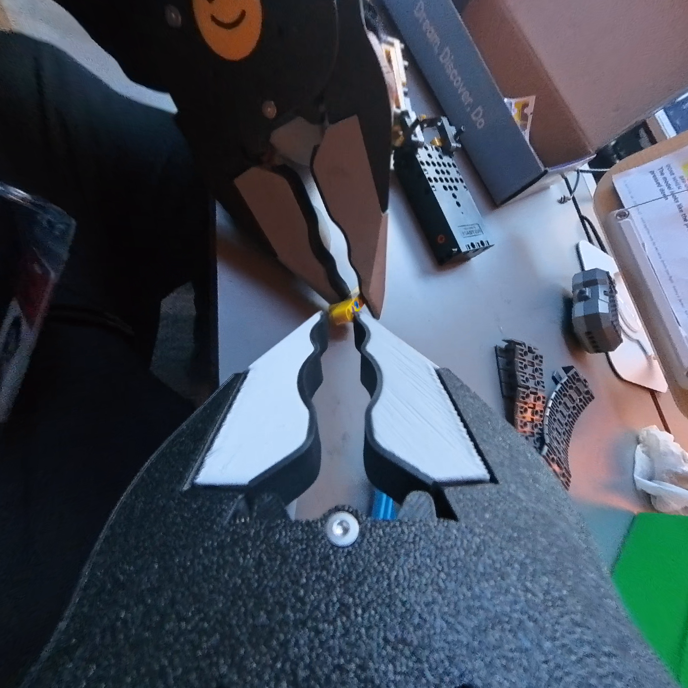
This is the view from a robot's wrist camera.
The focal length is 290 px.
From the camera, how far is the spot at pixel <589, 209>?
53 centimeters
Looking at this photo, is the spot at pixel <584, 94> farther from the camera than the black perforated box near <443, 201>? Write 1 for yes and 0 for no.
1
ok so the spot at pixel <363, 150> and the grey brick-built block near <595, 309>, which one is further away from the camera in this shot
the grey brick-built block near <595, 309>
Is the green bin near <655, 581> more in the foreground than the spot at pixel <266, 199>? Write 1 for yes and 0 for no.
0
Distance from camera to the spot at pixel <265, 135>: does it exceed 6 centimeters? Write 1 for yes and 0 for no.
1
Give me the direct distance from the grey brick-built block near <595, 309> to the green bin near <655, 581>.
24 centimeters
